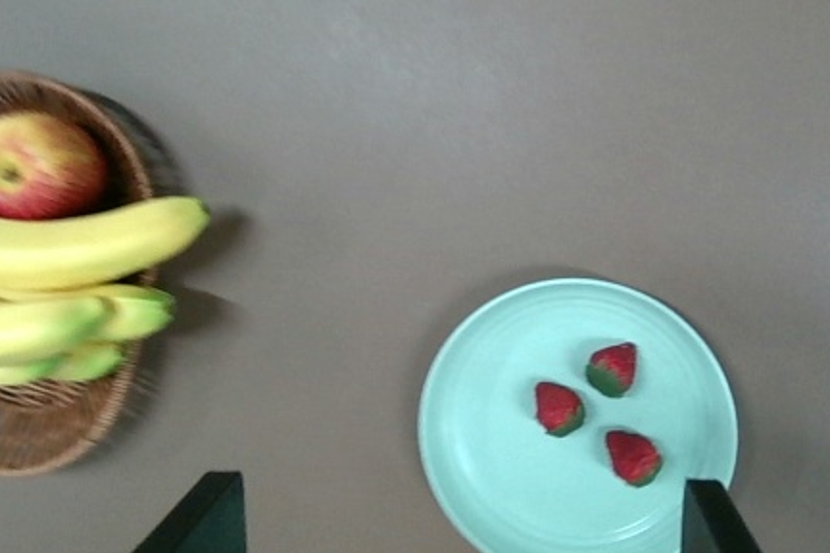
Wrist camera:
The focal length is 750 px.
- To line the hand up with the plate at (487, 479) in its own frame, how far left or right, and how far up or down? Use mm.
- left: 6 millimeters; down: 126 millimeters
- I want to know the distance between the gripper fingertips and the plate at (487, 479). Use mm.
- 344 millimeters
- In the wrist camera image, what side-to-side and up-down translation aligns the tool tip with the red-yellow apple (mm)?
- left: 282 millimeters; up: 82 millimeters
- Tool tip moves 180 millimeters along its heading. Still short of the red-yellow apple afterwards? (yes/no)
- yes
